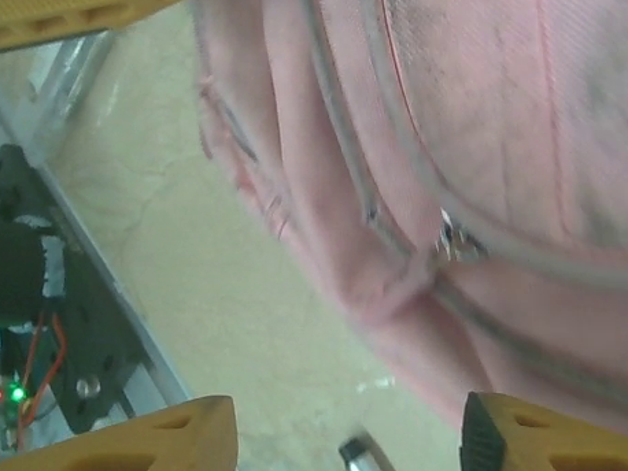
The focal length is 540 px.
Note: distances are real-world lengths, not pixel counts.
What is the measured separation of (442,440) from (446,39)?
13.8 centimetres

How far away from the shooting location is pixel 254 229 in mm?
246

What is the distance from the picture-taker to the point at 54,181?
35.5cm

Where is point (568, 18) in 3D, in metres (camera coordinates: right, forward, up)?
(0.045, 0.092, 0.038)

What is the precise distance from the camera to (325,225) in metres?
0.142

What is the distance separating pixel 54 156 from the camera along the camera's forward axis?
0.357 meters

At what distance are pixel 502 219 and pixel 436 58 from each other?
0.036 meters

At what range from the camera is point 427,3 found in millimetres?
109

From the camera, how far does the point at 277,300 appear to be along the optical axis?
23.5 centimetres

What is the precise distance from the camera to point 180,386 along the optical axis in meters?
0.271

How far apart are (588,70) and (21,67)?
1.334ft

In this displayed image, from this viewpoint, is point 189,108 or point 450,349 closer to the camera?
point 450,349

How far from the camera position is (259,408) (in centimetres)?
23.8

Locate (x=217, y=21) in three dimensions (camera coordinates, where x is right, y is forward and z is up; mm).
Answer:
(-28, 157, 62)

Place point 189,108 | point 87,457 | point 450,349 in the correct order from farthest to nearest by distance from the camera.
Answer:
1. point 189,108
2. point 450,349
3. point 87,457

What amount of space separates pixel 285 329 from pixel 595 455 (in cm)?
16.9

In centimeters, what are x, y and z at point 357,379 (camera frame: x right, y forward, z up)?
(1.7, 20.8, -5.6)

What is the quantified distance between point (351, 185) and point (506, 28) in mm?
54

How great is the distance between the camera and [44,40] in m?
0.122

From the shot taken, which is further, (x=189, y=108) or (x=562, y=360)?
(x=189, y=108)

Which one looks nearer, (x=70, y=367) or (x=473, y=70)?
(x=473, y=70)

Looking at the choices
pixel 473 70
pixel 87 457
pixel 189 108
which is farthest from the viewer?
pixel 189 108

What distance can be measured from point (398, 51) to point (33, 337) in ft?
0.993
